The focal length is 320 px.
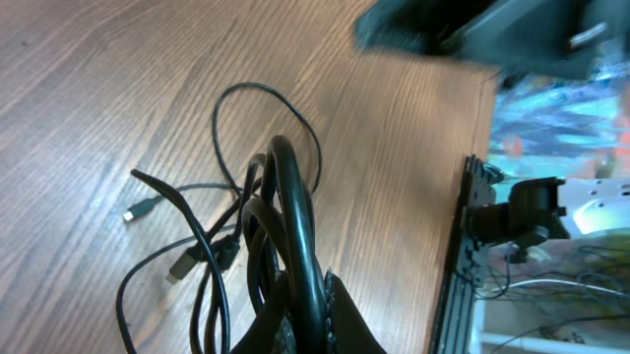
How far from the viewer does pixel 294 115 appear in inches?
18.30

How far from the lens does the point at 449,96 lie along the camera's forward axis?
676 millimetres

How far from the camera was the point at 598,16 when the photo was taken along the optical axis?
14.6cm

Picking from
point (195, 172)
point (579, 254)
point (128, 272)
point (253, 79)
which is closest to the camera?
point (128, 272)

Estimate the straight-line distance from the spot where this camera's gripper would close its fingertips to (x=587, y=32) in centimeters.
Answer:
17.5

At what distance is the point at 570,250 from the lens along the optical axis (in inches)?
54.15

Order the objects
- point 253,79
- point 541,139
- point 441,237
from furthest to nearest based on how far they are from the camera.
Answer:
point 541,139 → point 441,237 → point 253,79

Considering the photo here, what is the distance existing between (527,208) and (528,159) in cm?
84.5

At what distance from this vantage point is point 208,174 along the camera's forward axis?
0.379m

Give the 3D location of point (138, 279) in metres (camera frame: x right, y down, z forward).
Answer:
(-0.177, 0.102, 0.316)

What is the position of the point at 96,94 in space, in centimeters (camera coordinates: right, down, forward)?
(-23.7, -8.9, 34.2)

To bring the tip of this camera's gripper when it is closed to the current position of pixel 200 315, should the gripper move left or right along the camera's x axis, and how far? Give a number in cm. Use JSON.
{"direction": "left", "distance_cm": 12.1}

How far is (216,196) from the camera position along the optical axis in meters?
0.377

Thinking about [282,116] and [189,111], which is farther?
[282,116]

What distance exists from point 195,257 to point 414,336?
0.334 meters

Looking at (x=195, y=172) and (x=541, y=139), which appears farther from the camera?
(x=541, y=139)

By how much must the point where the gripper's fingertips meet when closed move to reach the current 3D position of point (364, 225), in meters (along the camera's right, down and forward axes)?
(0.073, 0.037, 0.378)

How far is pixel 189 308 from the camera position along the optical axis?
1.087 ft

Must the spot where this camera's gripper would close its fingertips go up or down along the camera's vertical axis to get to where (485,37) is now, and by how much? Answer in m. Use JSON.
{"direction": "up", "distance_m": 0.095}

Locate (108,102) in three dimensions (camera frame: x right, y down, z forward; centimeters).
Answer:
(-22.6, -8.2, 34.6)

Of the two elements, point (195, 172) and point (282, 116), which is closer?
point (195, 172)

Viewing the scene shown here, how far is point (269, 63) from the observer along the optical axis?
0.467 metres

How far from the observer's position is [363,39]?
203 mm

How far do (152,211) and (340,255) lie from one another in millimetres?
241

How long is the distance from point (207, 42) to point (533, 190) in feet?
1.621

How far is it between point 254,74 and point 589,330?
171.2 cm

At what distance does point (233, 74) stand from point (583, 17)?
37.5cm
